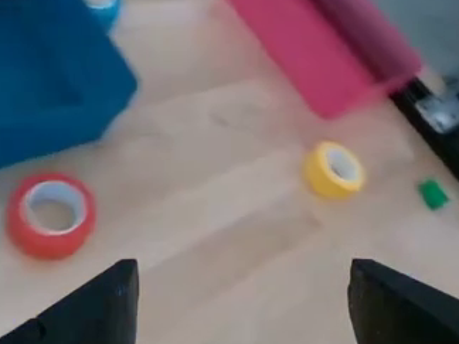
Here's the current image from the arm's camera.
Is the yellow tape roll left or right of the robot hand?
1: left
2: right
2
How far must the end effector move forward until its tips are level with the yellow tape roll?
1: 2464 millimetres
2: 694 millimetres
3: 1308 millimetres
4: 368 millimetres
4
